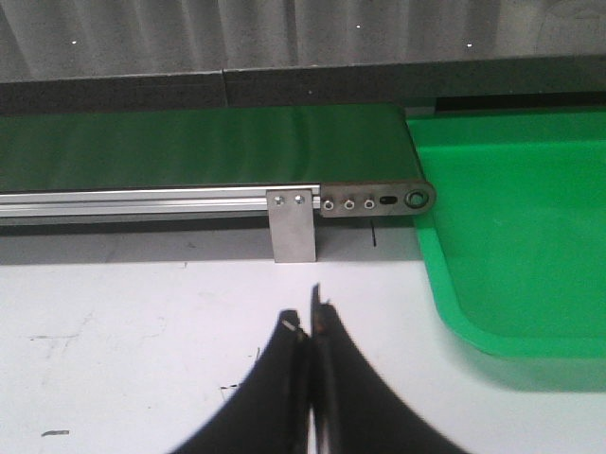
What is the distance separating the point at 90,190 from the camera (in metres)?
0.345

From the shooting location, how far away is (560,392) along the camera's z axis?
263 millimetres

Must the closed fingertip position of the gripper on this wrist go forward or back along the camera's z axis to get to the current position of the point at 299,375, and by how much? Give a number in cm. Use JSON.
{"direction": "back", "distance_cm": 3.4}

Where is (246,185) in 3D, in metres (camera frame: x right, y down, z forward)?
(-0.039, -0.022, 0.336)

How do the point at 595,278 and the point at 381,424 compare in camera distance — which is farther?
the point at 595,278

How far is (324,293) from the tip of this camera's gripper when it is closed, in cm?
22.5

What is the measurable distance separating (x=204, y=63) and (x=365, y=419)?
1.645ft

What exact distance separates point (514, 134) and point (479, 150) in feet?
0.132

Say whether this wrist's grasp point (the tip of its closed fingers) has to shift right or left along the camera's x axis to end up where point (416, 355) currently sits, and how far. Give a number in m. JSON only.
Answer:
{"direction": "right", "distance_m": 0.069}

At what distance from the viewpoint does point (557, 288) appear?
327mm

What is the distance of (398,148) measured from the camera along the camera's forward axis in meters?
0.367

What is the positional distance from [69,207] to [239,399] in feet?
1.052

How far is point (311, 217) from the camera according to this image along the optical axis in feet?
1.123

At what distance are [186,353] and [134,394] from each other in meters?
0.038

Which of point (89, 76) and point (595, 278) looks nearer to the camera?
point (595, 278)

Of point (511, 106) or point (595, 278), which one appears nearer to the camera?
point (595, 278)

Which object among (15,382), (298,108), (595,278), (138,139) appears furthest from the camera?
(298,108)

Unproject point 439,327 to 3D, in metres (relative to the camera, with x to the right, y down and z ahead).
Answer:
(0.092, 0.073, 0.306)

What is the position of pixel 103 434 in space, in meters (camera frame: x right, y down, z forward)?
(-0.108, 0.121, 0.260)

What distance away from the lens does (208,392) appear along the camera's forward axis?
0.913 feet

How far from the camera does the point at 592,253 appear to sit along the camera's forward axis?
35.3cm

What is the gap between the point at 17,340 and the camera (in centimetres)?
32.0

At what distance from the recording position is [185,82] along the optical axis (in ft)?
1.618

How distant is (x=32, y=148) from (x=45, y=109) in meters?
0.131

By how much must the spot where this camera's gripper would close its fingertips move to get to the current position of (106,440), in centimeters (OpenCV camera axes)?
(-10.9, 9.1, 14.1)

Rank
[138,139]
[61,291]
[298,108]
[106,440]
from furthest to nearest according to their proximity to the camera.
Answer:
1. [298,108]
2. [138,139]
3. [61,291]
4. [106,440]

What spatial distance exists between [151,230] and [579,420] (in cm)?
34.1
